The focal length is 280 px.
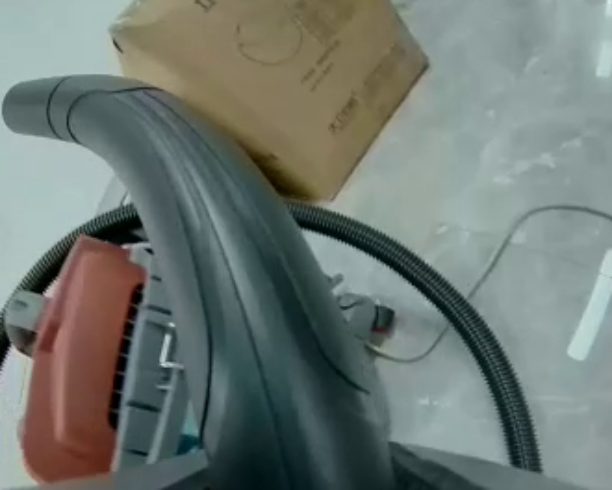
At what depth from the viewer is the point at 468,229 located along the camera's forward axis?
42.9cm

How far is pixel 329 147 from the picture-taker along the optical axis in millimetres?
717

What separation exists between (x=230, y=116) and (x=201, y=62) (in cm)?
13.1

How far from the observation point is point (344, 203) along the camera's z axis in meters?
0.734

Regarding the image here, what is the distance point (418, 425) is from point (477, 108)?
2.133 feet

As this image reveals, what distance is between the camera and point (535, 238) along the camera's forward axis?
1.107ft

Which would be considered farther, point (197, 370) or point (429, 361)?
point (429, 361)

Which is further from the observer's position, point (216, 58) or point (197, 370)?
point (216, 58)

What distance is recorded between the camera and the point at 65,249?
27.8 cm

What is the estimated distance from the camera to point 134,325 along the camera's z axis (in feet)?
0.690

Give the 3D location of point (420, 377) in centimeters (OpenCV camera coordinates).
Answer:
(16.7, 19.0, 35.8)

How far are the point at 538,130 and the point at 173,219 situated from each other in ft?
1.977

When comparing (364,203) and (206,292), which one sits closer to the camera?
(206,292)

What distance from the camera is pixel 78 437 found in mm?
148

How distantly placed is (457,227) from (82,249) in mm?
519

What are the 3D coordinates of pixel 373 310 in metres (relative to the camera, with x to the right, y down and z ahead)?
(0.104, 0.099, 0.413)

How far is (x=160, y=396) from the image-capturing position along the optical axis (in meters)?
0.176
